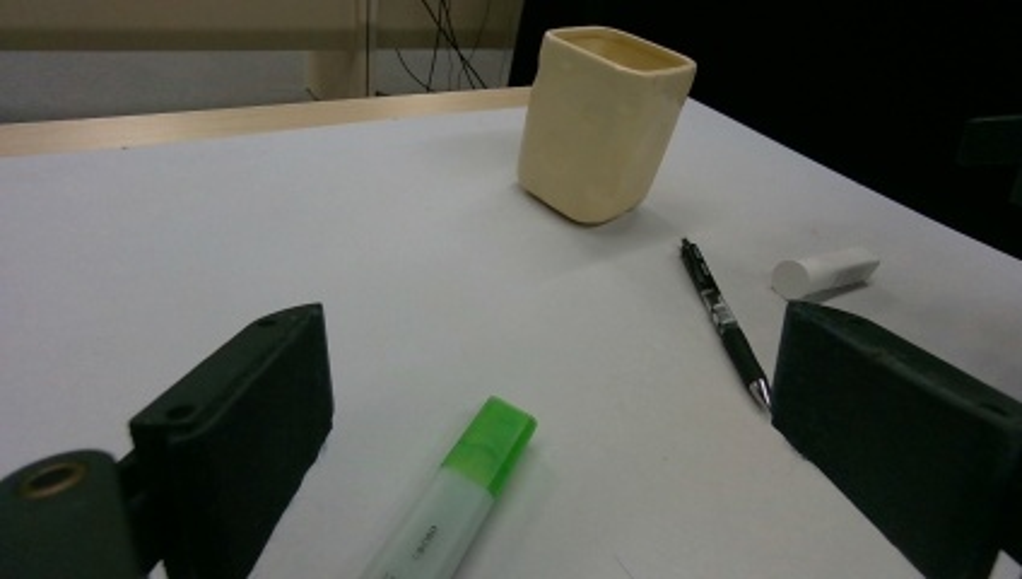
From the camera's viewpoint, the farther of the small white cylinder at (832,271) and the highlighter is the small white cylinder.
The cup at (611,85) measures 9.9cm across.
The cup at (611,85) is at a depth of 30.8cm.
